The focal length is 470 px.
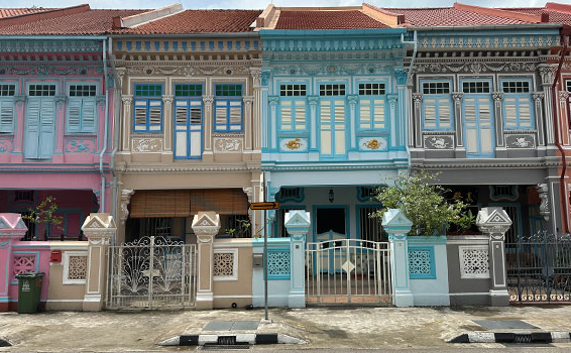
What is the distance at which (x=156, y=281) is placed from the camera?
33.9ft

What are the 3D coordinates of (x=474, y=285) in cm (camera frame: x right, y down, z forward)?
(414, 240, 1016)

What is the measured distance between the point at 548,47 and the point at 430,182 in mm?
5344

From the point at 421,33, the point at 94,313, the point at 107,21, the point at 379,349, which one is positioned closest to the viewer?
the point at 379,349

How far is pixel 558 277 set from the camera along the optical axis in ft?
35.8

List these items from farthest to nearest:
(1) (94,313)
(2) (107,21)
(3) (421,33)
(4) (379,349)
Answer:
(2) (107,21), (3) (421,33), (1) (94,313), (4) (379,349)

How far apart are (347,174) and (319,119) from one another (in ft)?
6.28

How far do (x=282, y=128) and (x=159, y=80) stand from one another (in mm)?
4086

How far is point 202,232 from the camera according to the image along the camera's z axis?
33.4 feet

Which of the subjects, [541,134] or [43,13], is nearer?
[541,134]

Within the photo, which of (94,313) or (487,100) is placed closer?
(94,313)

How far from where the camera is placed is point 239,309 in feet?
32.9

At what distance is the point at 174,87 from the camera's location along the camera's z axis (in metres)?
14.5

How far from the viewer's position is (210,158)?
14.2m

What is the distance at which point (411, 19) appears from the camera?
1657 centimetres

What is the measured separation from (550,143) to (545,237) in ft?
15.4

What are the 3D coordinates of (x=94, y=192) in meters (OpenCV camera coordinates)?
(-5.75, 0.47, 14.16)

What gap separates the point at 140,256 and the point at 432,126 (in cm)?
922

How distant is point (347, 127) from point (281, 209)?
3.75 m

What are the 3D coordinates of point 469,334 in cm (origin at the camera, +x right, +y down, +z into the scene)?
(297, 255, 748)

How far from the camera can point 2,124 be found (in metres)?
14.3

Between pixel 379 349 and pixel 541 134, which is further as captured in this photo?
pixel 541 134

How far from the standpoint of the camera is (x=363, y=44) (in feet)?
45.9
